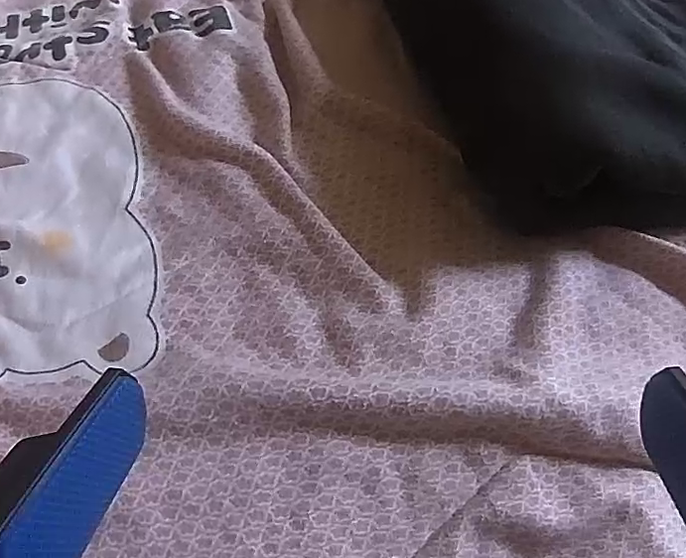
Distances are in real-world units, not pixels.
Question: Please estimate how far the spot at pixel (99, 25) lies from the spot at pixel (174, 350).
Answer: 171 millimetres

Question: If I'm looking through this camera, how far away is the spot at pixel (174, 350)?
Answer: 169 millimetres

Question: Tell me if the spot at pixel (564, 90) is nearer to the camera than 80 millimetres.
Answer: no

